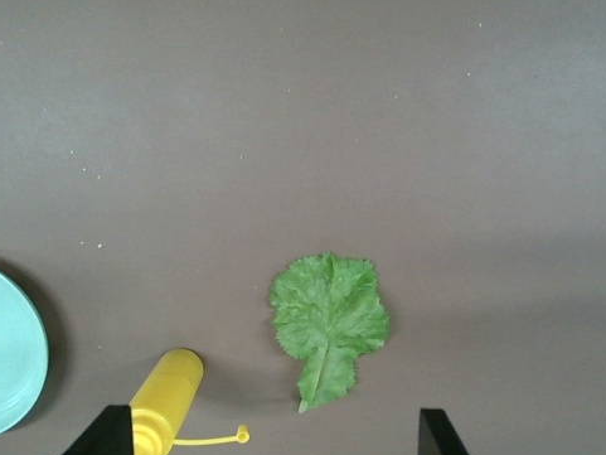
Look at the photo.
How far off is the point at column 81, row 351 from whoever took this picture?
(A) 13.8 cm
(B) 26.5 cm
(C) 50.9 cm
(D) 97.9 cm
C

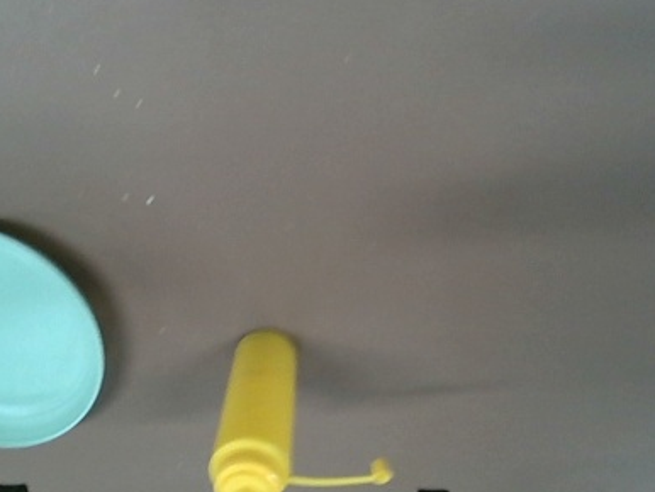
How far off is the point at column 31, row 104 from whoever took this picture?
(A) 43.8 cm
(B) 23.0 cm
A

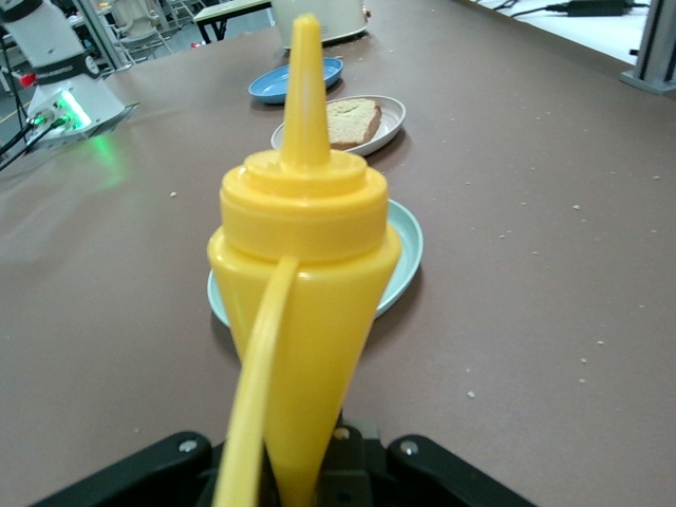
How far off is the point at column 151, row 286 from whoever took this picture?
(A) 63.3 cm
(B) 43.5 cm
B

